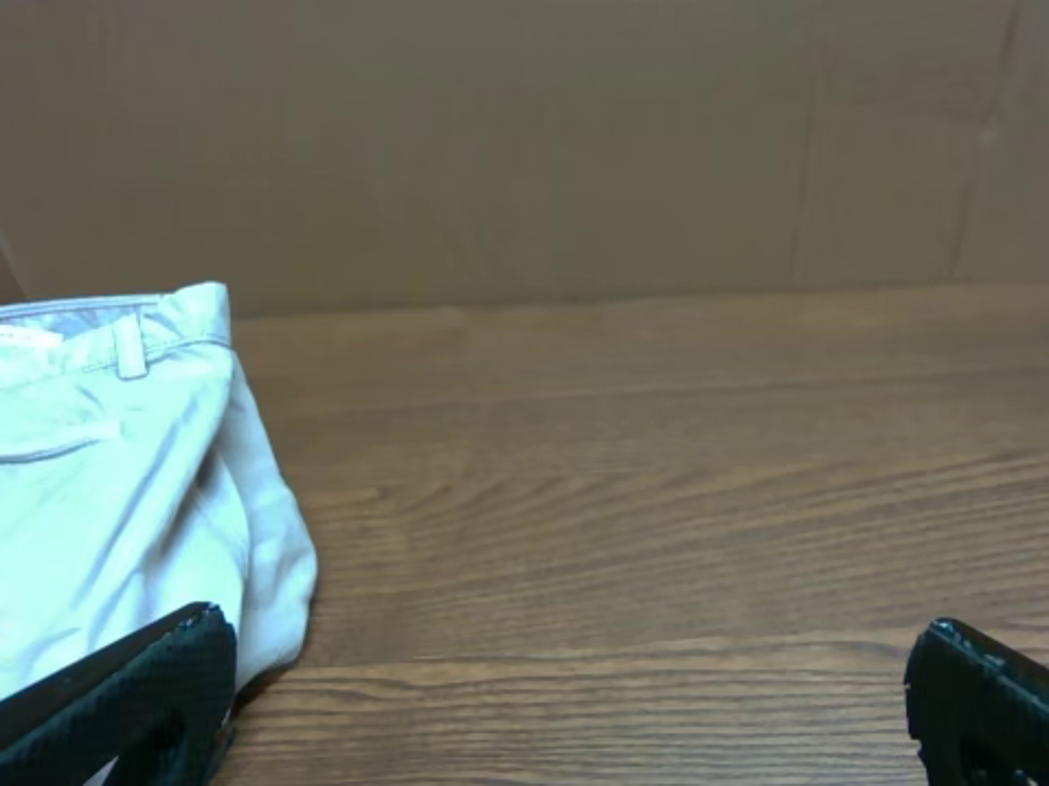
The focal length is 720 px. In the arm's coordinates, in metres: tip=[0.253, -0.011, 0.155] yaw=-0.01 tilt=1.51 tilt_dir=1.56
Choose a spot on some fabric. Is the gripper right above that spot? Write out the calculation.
Fabric: at (84, 508)
Going straight down, the gripper lands: below the image
Offset right in the image: about -0.187 m
Offset up in the image: about 0.145 m
Image right, in the arm's axes = (cos(yaw), sin(yaw)) = (cos(-0.01), sin(-0.01)) = (1.000, -0.010)
Image up, in the arm's axes = (-sin(yaw), cos(yaw)) = (0.010, 1.000)
Move = offset right * image right + offset up * image up = -0.187 * (1.000, -0.010) + 0.145 * (0.010, 1.000) = (-0.186, 0.147) m
Target = tip + move = (0.253, -0.011) + (-0.186, 0.147) = (0.067, 0.136) m
Distance to move = sqrt((-0.186)^2 + 0.147^2) = 0.237 m
Lined up (within 0.02 m)? 0.237 >= 0.02, so no
